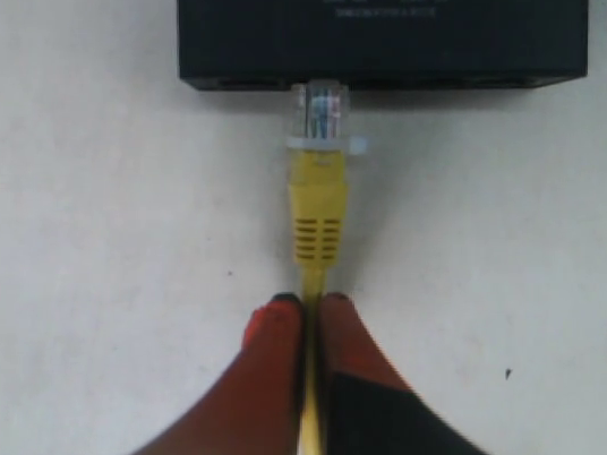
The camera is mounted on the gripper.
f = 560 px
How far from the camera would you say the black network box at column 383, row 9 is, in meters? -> Roughly 0.111 m.
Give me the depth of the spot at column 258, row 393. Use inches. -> It's 3.1 in away.
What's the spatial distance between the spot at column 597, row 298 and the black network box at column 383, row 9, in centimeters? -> About 8.7 cm, straight-line.
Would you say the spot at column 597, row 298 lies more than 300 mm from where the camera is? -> no
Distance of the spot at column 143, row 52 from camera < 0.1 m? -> no
